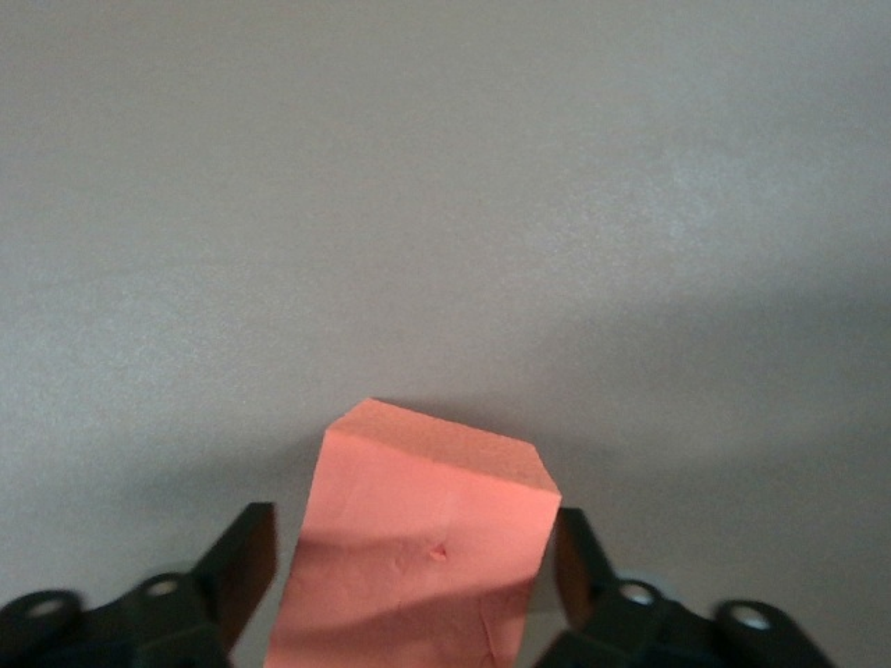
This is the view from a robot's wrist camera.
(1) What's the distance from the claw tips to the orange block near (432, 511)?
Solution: ~4.6 centimetres.
